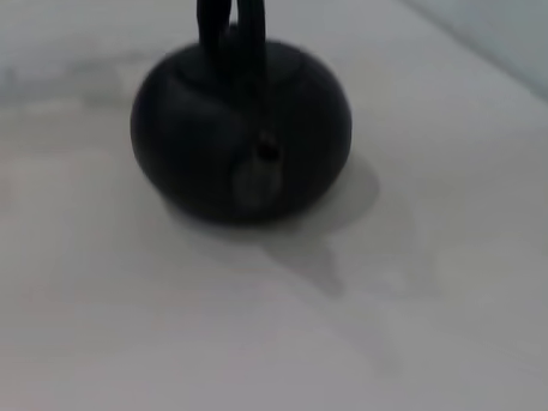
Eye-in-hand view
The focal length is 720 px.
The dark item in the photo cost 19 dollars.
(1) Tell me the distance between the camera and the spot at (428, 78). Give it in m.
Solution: roughly 0.582 m
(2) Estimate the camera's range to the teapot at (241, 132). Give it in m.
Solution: roughly 0.378 m
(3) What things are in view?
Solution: A round black teapot with a spout and handle stands on a pale surface.
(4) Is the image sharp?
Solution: No, it's blurry
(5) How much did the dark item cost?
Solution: The dark item cost 19 dollars.
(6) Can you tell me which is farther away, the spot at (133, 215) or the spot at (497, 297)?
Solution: the spot at (133, 215)
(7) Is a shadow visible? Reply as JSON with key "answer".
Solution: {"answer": "yes"}
